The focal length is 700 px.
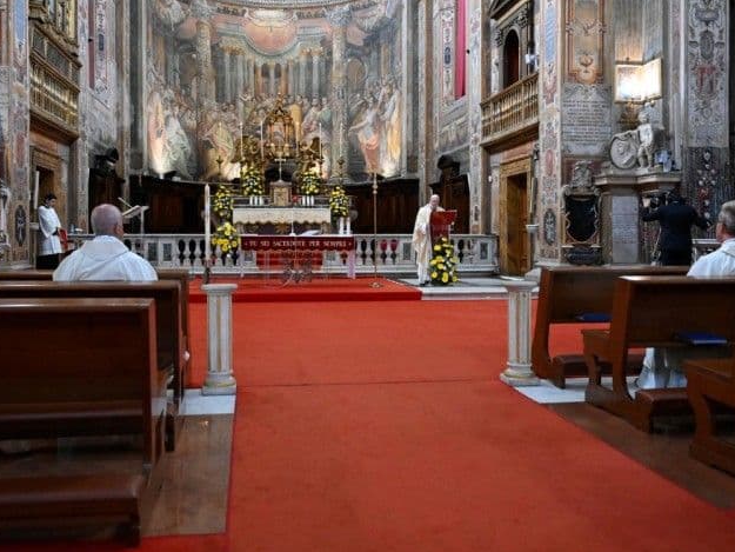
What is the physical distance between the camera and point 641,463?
361 centimetres

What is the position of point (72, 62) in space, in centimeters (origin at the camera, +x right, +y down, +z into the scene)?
(-667, -481, 1536)

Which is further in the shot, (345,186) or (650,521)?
(345,186)

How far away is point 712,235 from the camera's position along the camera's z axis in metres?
12.2

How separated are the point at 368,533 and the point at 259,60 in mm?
23856

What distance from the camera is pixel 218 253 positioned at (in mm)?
14689

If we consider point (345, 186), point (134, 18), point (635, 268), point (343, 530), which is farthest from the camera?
point (345, 186)

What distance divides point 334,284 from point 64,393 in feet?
34.4

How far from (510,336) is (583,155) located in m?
8.16

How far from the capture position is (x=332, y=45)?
24.6 metres

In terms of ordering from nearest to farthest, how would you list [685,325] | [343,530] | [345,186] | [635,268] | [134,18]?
[343,530]
[685,325]
[635,268]
[134,18]
[345,186]

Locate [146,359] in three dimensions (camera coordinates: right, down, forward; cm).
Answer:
(-91, 34, 282)

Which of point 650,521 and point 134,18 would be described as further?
point 134,18

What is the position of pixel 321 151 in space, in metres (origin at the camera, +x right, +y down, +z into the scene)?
(-1.63, -4.41, 24.55)

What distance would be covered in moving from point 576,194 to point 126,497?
11.2m

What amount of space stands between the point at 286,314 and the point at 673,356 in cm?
582

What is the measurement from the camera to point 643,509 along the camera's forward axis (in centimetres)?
301

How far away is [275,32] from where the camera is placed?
24604mm

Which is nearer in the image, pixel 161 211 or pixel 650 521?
pixel 650 521

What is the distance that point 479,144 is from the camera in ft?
57.3

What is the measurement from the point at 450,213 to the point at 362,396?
337 inches

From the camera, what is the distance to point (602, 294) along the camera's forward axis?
558cm

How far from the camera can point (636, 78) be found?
12721 mm
